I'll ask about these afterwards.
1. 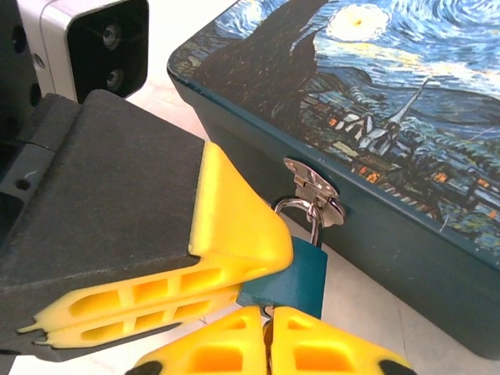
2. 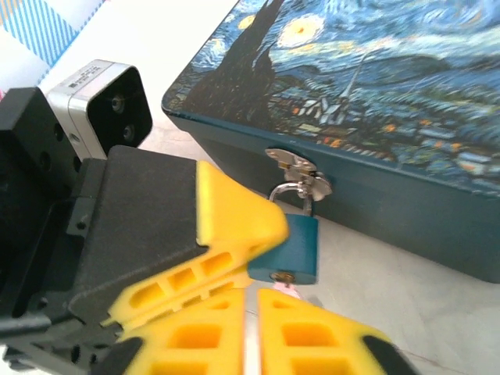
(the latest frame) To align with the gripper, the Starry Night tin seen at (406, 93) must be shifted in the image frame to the left.
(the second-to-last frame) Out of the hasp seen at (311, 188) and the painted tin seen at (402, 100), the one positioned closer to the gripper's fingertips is the hasp.
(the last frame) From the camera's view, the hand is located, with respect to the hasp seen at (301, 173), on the left.
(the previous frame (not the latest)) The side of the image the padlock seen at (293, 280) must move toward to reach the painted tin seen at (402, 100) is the right.
